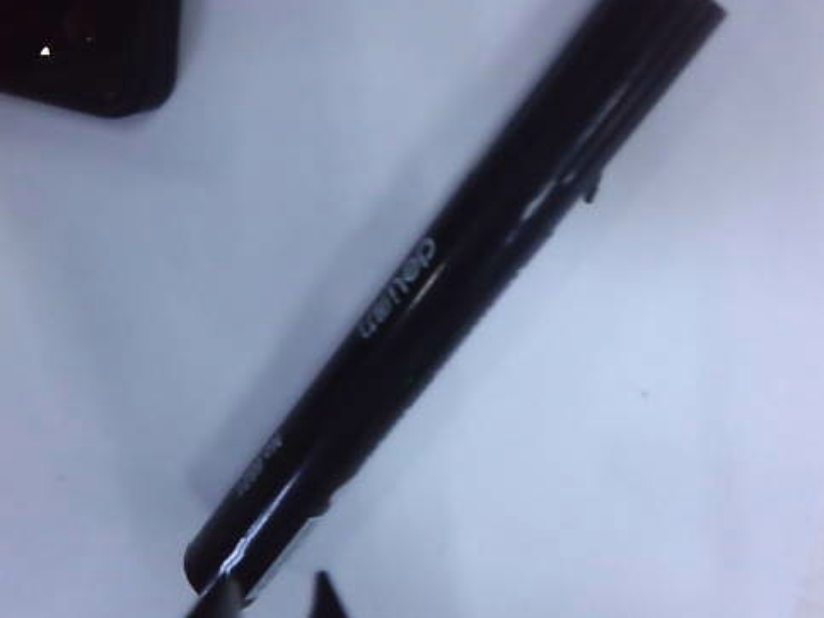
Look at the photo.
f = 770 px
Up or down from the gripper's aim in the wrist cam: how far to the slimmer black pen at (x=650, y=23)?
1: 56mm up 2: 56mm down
1
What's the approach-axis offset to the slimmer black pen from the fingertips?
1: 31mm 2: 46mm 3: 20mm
2
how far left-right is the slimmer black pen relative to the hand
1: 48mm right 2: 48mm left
1
